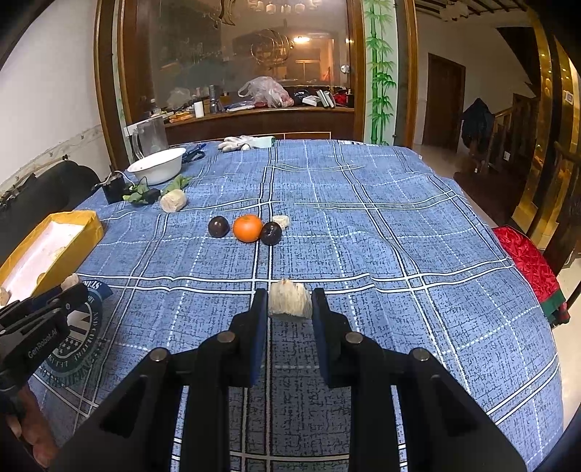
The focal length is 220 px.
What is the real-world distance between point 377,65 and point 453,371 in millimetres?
1180

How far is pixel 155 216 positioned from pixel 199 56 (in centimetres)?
110.3

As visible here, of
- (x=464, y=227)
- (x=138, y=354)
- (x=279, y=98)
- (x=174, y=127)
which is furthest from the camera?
(x=174, y=127)

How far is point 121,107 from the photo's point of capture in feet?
3.156

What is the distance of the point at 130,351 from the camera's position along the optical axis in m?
0.143

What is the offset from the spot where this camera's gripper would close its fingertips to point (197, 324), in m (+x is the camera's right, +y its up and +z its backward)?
(-0.079, -0.037, -0.045)

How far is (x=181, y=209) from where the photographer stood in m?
0.335

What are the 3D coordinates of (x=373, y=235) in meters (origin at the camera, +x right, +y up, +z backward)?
(0.105, 0.006, -0.260)

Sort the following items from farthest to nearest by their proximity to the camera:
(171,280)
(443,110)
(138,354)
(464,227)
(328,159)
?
(443,110) > (328,159) > (464,227) > (171,280) > (138,354)

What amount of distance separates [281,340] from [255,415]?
0.063 m

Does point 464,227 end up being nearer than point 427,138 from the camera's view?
Yes

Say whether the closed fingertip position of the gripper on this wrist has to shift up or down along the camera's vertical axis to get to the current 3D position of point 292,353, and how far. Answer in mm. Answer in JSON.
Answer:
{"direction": "down", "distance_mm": 48}

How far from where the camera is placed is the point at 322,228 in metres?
0.277

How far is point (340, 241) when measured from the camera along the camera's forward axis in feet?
0.835

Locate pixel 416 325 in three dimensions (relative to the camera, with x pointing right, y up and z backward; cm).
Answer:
(11.0, -7.4, -15.8)

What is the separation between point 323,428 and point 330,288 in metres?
0.125

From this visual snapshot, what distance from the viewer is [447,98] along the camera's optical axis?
2810 mm

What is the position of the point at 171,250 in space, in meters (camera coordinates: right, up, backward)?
(-0.144, -0.014, -0.253)

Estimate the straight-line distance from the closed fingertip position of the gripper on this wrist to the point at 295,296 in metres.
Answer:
0.021

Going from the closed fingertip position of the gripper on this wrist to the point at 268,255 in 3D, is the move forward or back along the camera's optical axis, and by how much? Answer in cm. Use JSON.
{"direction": "forward", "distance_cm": 11.4}

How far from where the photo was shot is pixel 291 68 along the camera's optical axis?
83.3 cm

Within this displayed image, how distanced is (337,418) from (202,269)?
0.191m

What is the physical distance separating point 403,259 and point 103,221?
497mm

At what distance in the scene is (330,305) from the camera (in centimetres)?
18.7

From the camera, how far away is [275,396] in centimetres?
12.4

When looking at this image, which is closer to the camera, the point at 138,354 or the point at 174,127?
the point at 138,354

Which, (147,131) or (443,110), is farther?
(443,110)
